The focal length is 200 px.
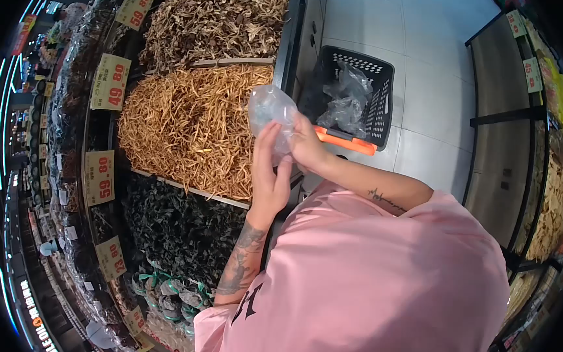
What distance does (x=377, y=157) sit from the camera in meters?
1.316

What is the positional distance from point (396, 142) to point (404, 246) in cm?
133.3

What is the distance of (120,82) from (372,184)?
2.911ft

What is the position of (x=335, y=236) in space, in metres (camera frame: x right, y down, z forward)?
(0.073, 0.082, 0.253)

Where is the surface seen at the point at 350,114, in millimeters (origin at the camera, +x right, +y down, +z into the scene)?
(418, -372, 1114)

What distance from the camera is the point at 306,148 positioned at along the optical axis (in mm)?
313

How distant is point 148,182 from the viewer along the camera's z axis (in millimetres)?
659

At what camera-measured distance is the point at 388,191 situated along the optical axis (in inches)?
12.37

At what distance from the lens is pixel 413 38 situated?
1085mm

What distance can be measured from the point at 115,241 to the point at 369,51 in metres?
1.993

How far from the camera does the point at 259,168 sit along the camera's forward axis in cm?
31.2

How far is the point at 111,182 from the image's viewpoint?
0.613 metres

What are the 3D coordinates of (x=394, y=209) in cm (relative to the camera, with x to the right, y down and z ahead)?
(20.6, 6.1, 31.9)

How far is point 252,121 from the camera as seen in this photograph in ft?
1.109

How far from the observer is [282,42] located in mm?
511

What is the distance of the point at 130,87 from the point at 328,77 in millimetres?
1115

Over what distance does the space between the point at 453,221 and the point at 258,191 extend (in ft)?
0.938

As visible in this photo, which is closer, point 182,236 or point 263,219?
point 263,219

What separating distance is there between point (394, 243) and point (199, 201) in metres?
0.619
